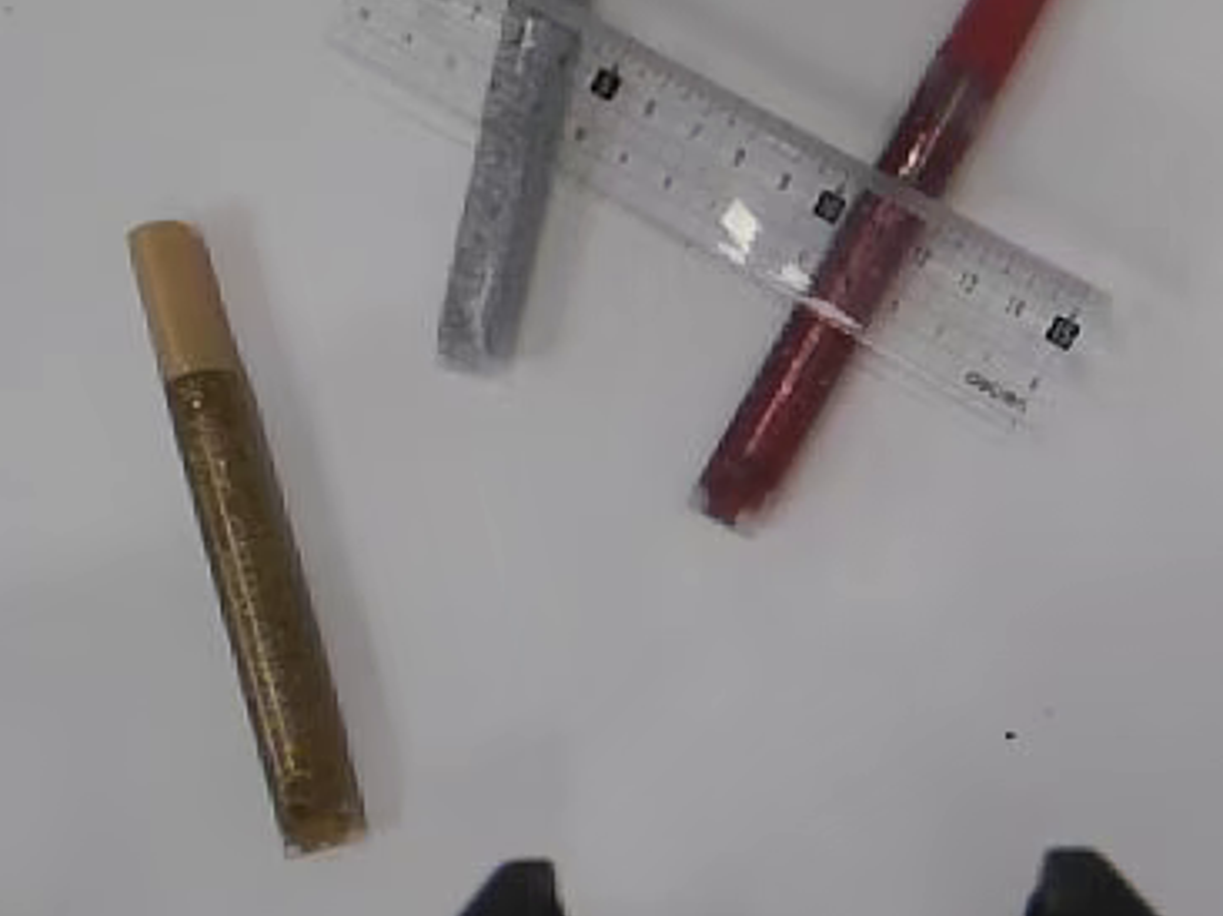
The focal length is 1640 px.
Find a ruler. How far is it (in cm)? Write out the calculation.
Pixel: (980, 322)
Edge pixels: (683, 242), (757, 103)
Span in pixels = √((757 - 683)² + (242 - 103)²) = 157 px
Real span ≈ 2.9 cm
Distance = focal length × real span / span in pixels = 1640 × 2.9 / 157 = 30.3 cm
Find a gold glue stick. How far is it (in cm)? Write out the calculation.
Pixel: (292, 697)
Edge pixels: (165, 223), (329, 847)
Span in pixels = √((329 - 165)² + (847 - 223)²) = 645 px
Real span ≈ 13.0 cm
Distance = focal length × real span / span in pixels = 1640 × 13.0 / 645 = 33.1 cm
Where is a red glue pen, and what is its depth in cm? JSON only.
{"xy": [943, 118], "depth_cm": 30.8}
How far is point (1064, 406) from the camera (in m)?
0.32
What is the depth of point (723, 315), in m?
0.33
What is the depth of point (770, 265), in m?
0.31
